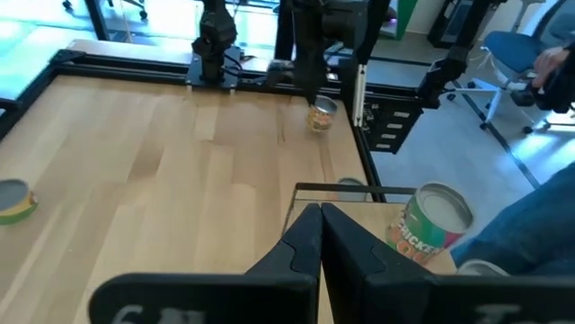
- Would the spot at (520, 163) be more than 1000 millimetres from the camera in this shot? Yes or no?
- Yes
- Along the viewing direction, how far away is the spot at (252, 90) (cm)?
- That's 77.1 centimetres.
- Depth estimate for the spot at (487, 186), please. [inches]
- Roughly 75.4 inches.
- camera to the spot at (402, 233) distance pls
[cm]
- It's about 32.8 centimetres away.
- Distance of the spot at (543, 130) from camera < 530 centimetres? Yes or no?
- Yes
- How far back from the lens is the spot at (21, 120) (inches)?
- That's 23.0 inches.
